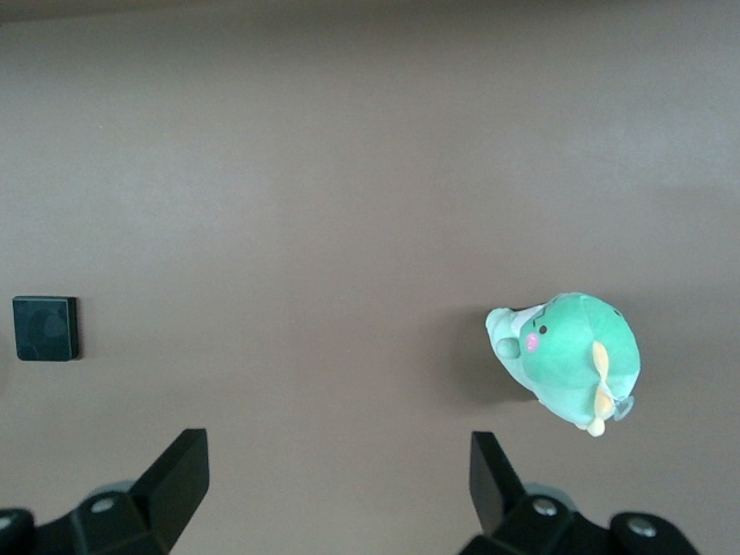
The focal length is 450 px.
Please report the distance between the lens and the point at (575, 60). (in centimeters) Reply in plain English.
The camera is 53.0 centimetres from the point at (575, 60).
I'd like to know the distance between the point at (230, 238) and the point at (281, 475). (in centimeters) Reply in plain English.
Roughly 32.5 centimetres in a straight line.
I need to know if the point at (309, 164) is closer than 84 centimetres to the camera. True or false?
True.
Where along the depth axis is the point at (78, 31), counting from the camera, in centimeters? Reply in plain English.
Maybe 54.2 centimetres.
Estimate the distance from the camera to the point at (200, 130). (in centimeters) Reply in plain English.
Roughly 55.2 centimetres from the viewpoint.
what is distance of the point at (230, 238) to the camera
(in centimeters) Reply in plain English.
Estimated at 56.7 centimetres.
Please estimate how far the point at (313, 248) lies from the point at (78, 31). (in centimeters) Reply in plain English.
approx 39.0 centimetres
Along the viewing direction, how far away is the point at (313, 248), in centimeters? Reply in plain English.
Depth: 56.6 centimetres.
